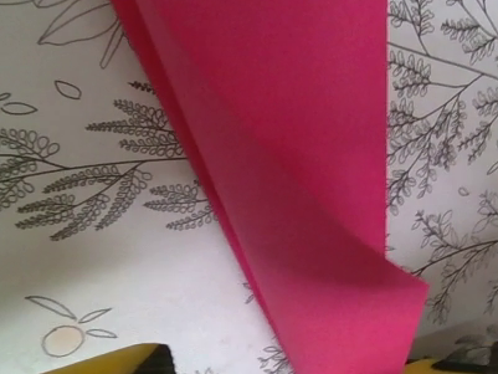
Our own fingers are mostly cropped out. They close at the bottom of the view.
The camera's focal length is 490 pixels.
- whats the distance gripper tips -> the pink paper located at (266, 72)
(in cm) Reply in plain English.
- The pink paper located at (266, 72) lies roughly 7.2 cm from the fingertips.
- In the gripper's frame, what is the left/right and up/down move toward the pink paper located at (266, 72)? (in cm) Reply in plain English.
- To line the gripper up with the pink paper located at (266, 72) in its own frame, it should move 1.6 cm left and 4.4 cm up.
